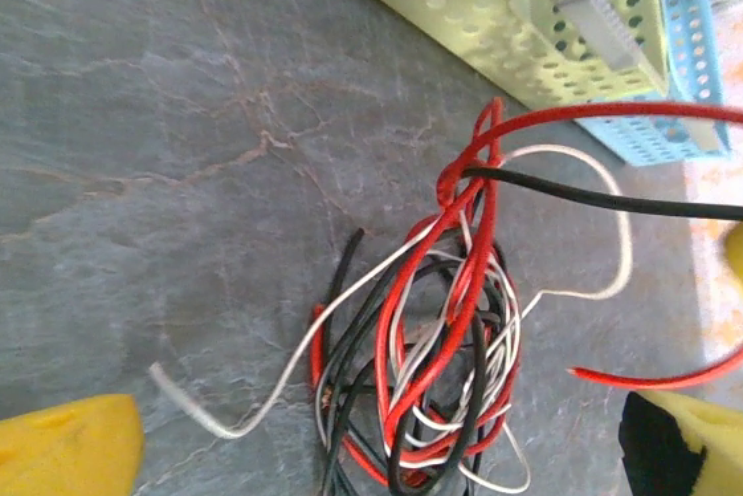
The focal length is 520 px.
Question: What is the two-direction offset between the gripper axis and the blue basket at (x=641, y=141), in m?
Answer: Right by 0.219 m; down by 0.054 m.

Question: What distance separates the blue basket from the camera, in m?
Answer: About 0.434 m.

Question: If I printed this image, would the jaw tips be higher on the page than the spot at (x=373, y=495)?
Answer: Yes.

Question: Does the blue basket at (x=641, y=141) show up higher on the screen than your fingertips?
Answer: Yes.

